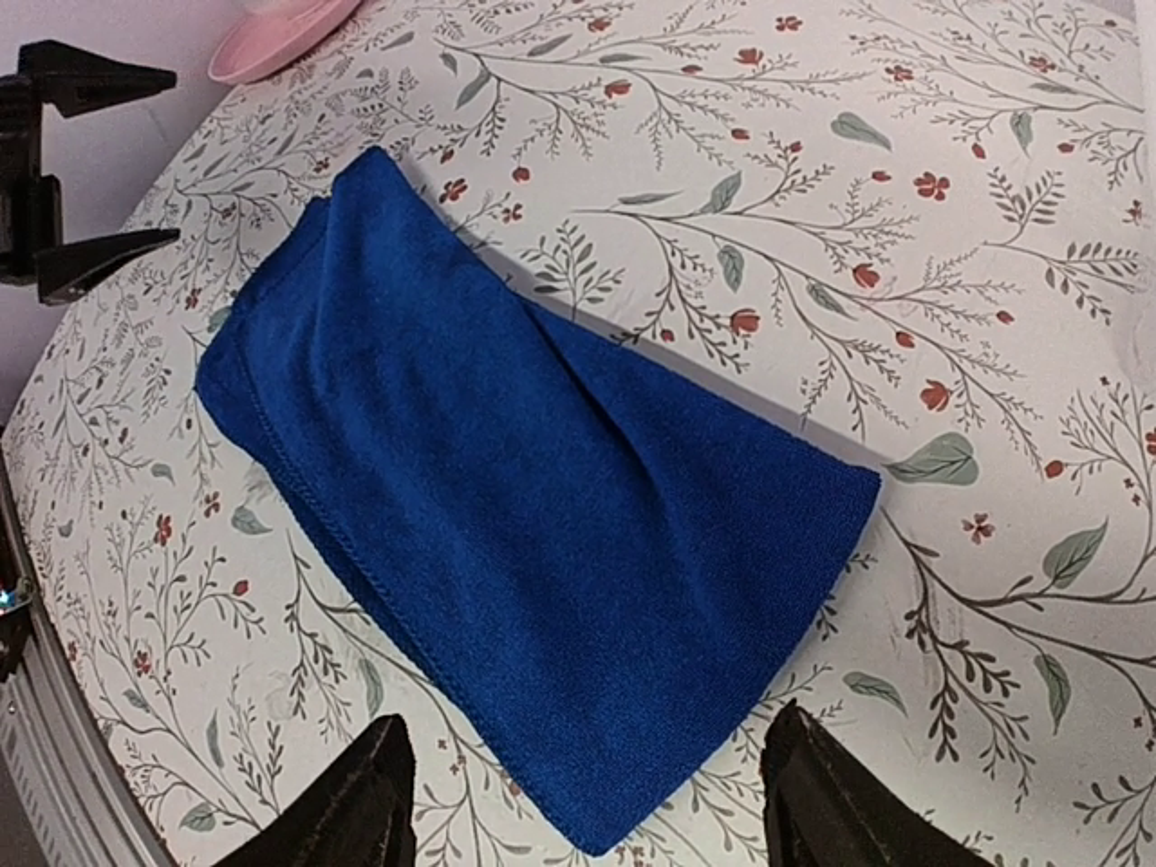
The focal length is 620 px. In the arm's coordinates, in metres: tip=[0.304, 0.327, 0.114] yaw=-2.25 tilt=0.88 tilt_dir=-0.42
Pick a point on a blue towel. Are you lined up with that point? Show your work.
Blue towel: at (600, 551)
Where the gripper would land if it went straight down: (681, 709)
Error right in the image ≈ -0.025 m
Error up in the image ≈ 0.053 m
Image right, in the arm's axes = (cos(yaw), sin(yaw)) = (cos(-2.25), sin(-2.25)) = (-0.628, -0.778)
Image up, in the arm's axes = (-sin(yaw), cos(yaw)) = (0.778, -0.628)
Move = error right × image right + error up × image up = -0.025 × (-0.628, -0.778) + 0.053 × (0.778, -0.628) = (0.057, -0.014) m
New position = tip + move = (0.304, 0.327) + (0.057, -0.014) = (0.361, 0.313) m
Distance to move = √(0.057² + (-0.014)²) = 0.059 m
Lined up (within 0.02 m)? 0.059 ≥ 0.02, so no
